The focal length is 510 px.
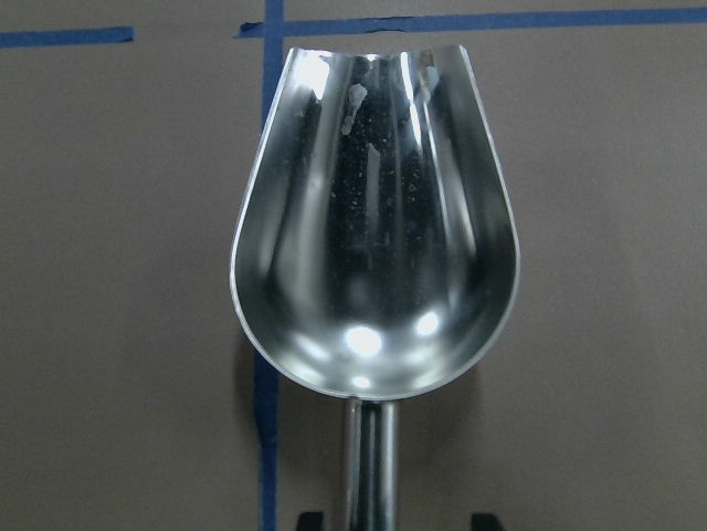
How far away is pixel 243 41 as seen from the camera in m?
0.262

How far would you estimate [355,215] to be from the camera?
19.5 centimetres

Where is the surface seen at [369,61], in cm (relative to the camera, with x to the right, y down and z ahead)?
(0.6, -7.9, 20.0)

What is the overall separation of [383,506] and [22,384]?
150mm

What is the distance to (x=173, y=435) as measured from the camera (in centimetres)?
19.8

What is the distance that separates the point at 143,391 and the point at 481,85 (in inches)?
8.20

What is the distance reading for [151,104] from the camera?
24.9cm

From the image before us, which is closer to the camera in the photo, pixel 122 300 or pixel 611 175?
pixel 122 300

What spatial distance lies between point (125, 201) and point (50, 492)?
4.78 inches

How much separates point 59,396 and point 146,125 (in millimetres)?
128

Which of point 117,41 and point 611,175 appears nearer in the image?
point 611,175

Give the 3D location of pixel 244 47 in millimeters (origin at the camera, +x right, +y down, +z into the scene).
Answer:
(-56, -111, 261)

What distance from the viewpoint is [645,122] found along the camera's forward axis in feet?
0.810

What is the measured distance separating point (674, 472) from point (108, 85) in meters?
0.302

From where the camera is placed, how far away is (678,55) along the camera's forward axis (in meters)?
0.261

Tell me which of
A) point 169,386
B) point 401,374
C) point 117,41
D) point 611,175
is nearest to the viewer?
point 401,374

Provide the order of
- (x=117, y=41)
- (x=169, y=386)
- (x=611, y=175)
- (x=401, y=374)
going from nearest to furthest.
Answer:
(x=401, y=374) < (x=169, y=386) < (x=611, y=175) < (x=117, y=41)

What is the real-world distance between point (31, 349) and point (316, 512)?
133mm

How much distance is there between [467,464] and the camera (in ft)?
0.638

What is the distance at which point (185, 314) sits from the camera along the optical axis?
0.214 meters

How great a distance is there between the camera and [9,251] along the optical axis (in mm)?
223

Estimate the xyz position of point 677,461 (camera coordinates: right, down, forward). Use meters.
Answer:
(0.124, 0.076, 0.195)

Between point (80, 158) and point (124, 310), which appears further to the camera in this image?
point (80, 158)
